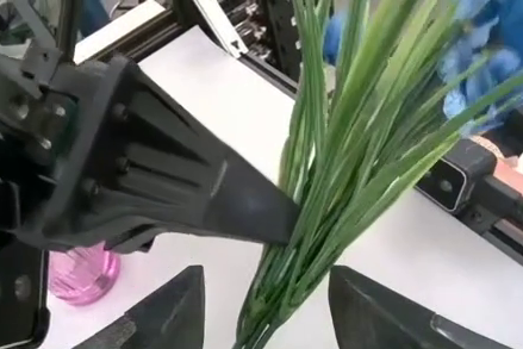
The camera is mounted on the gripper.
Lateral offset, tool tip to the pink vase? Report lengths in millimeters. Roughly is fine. 136 mm left
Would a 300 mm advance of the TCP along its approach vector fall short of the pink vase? No
